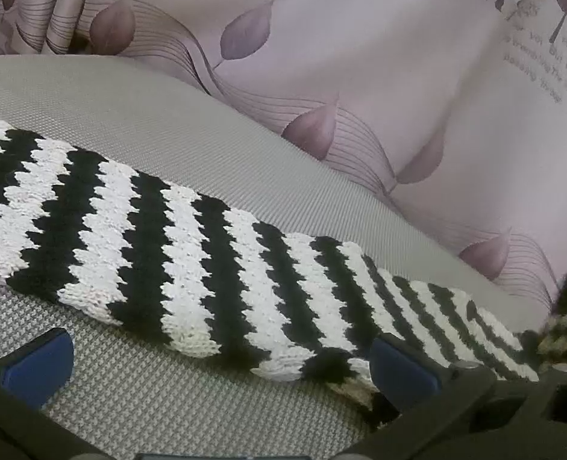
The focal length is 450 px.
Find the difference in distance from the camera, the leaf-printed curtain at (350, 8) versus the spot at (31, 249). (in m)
Approximately 0.299 m
